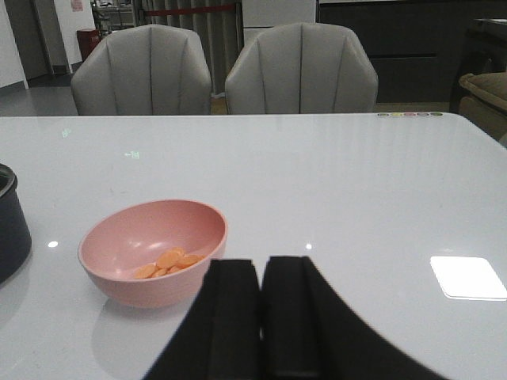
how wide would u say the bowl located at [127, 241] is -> About 12.6 centimeters.
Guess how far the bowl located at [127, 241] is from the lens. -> About 40.8 centimeters.
